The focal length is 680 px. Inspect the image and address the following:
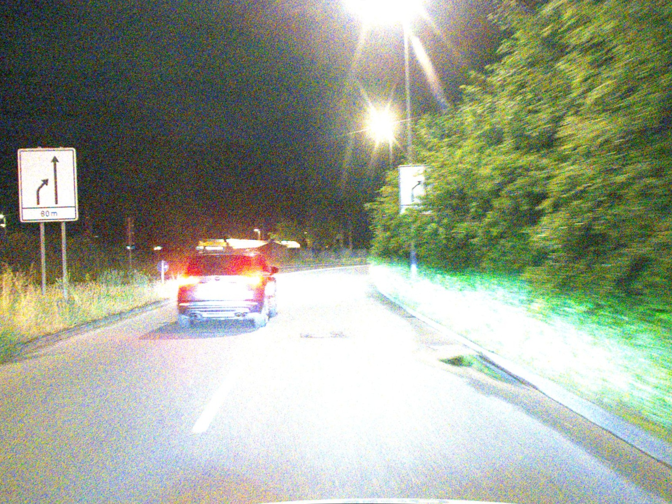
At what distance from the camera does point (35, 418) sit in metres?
6.54

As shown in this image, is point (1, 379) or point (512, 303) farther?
point (512, 303)

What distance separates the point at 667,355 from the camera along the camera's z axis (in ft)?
22.0

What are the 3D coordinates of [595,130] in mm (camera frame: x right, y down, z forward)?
(3438, -1532, 8856)

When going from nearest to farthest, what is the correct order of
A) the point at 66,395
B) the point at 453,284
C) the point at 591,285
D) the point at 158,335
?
the point at 66,395
the point at 591,285
the point at 158,335
the point at 453,284

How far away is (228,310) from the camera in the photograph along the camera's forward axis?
12861 mm

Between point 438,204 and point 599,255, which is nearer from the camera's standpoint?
point 599,255

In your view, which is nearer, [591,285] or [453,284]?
[591,285]

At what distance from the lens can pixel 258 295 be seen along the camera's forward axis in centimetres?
1314

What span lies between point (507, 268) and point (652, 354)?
822 cm

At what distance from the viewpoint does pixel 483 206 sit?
52.5 feet

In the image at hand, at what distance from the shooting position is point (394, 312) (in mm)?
17480

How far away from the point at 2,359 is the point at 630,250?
8.69m

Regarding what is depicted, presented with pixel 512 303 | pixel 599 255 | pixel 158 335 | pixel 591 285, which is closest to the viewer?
pixel 591 285

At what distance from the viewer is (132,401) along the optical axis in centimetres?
712

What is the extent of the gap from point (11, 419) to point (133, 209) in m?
47.2

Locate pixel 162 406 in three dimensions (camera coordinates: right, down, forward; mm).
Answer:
(-1767, 1502, 7009)

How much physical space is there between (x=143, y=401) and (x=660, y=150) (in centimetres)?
727

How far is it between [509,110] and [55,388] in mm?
10746

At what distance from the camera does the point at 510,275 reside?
49.7 ft

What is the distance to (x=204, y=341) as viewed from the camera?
12.1 meters

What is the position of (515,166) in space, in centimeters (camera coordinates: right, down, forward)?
(339, -154, 1265)

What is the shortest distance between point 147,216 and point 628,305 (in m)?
46.9
